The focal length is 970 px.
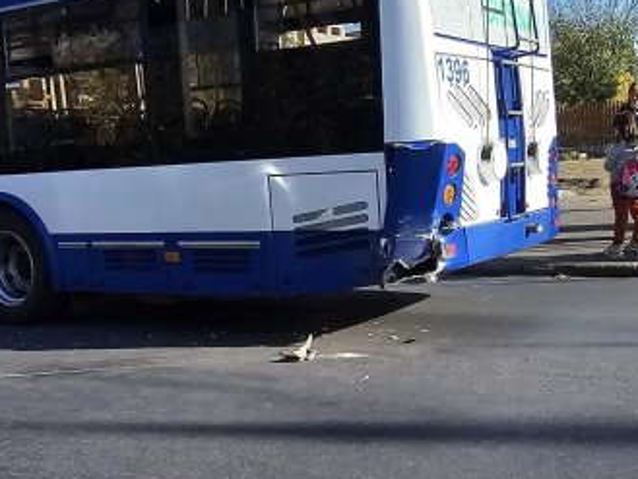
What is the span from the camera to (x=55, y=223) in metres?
8.03

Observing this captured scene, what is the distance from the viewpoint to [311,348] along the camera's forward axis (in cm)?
697

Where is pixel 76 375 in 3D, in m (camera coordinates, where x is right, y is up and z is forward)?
(-1.64, -0.92, 6.60)

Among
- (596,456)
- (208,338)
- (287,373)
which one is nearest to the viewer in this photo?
(596,456)

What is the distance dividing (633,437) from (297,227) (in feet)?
9.47

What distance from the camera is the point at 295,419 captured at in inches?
209

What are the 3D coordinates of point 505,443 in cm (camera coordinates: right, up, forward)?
(89, -97, 471)

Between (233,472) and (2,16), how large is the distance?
5.13 meters

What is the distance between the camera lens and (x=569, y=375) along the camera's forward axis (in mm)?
5853

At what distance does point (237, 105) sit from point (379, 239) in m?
1.45

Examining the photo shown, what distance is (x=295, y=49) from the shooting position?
263 inches

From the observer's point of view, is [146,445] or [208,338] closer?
[146,445]

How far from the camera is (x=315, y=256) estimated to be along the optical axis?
6817 mm

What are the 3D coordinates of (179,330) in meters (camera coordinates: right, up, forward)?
(-1.15, -0.74, 7.98)

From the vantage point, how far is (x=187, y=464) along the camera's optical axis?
4.71 metres

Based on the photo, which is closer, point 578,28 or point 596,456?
point 596,456

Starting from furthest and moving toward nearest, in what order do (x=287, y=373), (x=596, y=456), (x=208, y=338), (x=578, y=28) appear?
1. (x=578, y=28)
2. (x=208, y=338)
3. (x=287, y=373)
4. (x=596, y=456)

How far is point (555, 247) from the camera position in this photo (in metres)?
11.0

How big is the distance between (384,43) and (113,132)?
2.47 m

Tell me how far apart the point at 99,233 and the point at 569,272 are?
4.76 metres

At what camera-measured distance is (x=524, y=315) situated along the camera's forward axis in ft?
25.6

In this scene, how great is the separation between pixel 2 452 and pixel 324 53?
3292 mm
